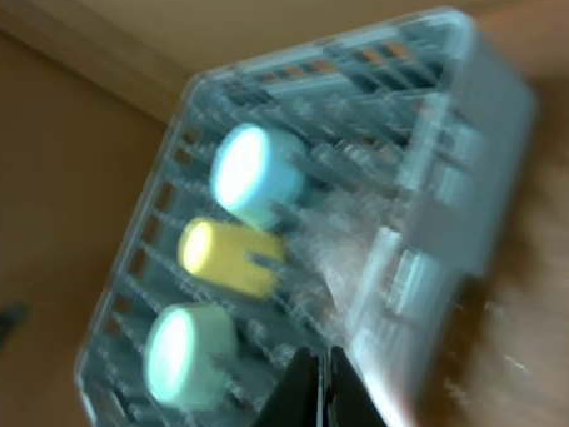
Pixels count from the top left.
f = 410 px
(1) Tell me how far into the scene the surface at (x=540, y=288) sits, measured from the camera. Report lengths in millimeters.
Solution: 270 millimeters
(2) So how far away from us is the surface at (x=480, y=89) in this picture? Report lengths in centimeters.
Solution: 27.3 centimeters
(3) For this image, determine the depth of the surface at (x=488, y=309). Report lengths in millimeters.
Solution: 293 millimeters
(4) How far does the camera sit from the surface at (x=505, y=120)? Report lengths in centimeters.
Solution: 29.4 centimeters
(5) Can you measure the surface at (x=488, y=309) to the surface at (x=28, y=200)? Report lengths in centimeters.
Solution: 67.5 centimeters
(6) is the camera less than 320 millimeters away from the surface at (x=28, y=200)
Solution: No
